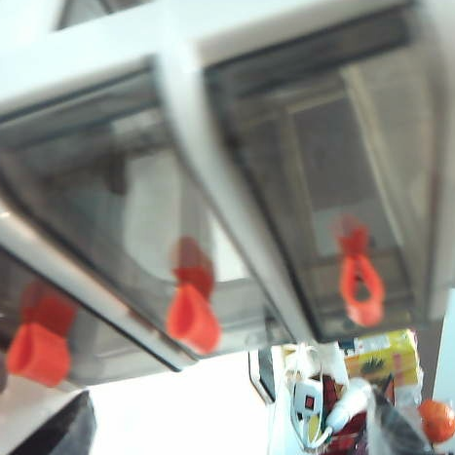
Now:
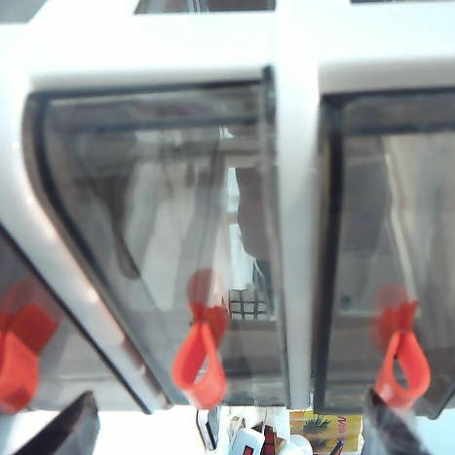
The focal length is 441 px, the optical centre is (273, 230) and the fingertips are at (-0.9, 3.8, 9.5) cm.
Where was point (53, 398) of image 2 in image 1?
[98, 375]
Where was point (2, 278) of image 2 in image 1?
[15, 281]
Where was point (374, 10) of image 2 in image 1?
out of view
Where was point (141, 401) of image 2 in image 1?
[166, 361]
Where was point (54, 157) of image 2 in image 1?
[10, 173]
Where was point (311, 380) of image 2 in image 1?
[301, 315]
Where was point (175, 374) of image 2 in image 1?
[171, 328]
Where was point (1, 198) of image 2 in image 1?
out of view
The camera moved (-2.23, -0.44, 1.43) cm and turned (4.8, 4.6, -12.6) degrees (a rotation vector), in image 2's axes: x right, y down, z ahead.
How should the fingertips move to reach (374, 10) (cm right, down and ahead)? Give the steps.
In image 1: out of view, so can't triangulate
Depth ~ 7.6 cm
Right of the camera = (x - centre x) * depth / focal length = (374 - 273) * 7.6 / 441 = 1.7 cm
Down from the camera = (y - centre y) * depth / focal length = (10 - 230) * 7.6 / 441 = -3.8 cm
Offset = (right, down, depth) - fingertips = (1.7, -3.8, 7.6) - (-0.9, 3.8, 9.5) = (2.6, -7.6, -1.9) cm
Is that point where the fingertips would close? no
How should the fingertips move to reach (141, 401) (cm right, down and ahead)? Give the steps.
In image 1: (166, 361)
Lens distortion: small
With the camera's turn undone = (166, 361) rotated by (-4.8, -4.6, 12.6) degrees = (93, 374)
Disparity in x = 93 - 141 = -48 px
Pixels from centre = 93 - 273 = -180 px
Depth = (focal length * move right - pixels from centre * move ahead) / disparity = (441 * (-2.23) - (-180) * 1.43) / (-48) = (-983.43 - (-257.4)) / (-48) = -726.03 / (-48) = 15.1 cm
Right of the camera = (x - centre x) * depth / focal length = (141 - 273) * 15.1 / 441 = -4.5 cm
Down from the camera = (y - centre y) * depth / focal length = (401 - 230) * 15.1 / 441 = 5.9 cm
Offset = (right, down, depth) - fingertips = (-4.5, 5.9, 15.1) - (-0.9, 3.8, 9.5) = (-3.6, 2.1, 5.6) cm
Is that point where the fingertips would close? no
